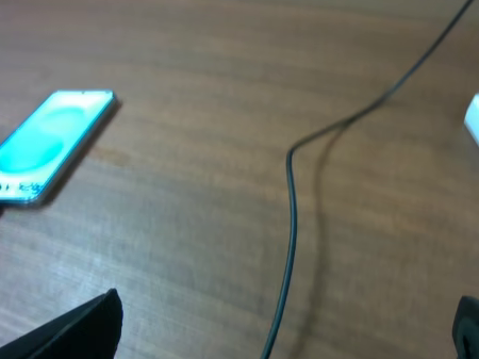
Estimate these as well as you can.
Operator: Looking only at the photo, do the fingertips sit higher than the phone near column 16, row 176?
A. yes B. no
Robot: B. no
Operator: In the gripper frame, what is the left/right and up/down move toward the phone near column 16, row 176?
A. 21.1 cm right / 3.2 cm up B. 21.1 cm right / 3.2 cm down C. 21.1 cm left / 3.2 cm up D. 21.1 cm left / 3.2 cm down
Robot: D. 21.1 cm left / 3.2 cm down
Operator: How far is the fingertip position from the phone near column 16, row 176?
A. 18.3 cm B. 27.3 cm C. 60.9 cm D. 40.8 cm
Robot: B. 27.3 cm
